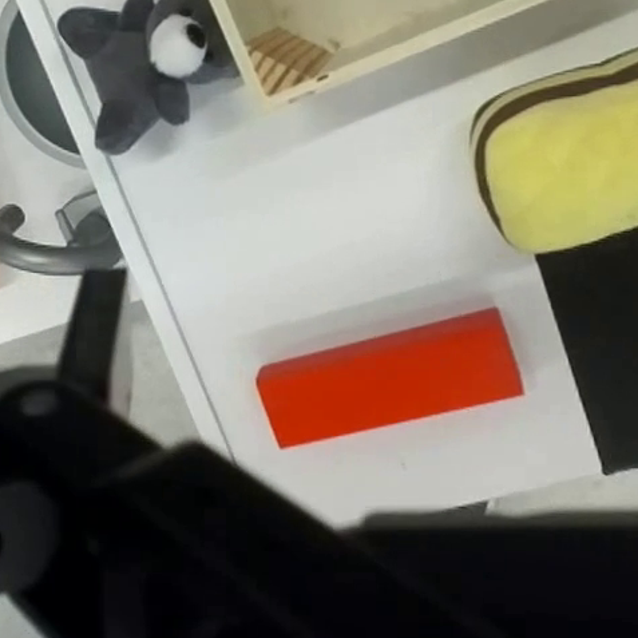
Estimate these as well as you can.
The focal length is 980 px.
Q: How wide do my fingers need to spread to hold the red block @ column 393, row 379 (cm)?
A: Around 3.2 cm.
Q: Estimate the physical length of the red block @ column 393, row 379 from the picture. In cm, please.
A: Around 9.1 cm.
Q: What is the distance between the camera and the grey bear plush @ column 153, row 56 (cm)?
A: Around 31.9 cm.
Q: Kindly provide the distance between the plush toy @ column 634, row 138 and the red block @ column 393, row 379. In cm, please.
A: Around 12.3 cm.
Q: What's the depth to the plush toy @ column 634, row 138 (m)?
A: Around 0.279 m.
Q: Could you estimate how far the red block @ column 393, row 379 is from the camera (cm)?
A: Around 35.2 cm.
